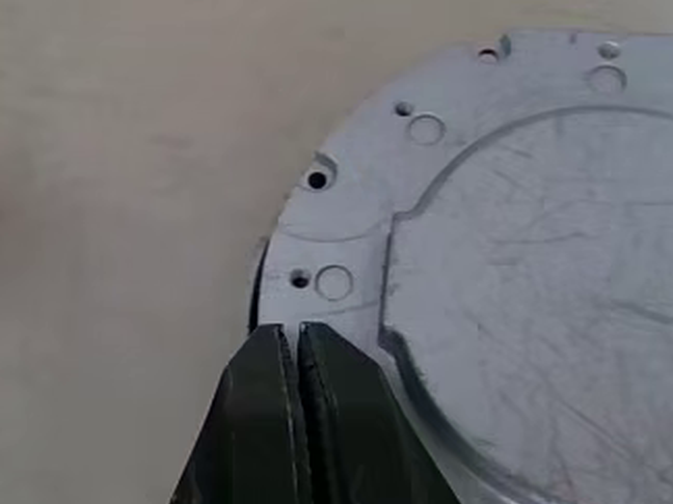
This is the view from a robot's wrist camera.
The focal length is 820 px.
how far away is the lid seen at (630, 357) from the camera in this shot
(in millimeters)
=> 100
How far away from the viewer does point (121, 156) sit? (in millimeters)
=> 157
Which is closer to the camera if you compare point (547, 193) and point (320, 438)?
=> point (320, 438)
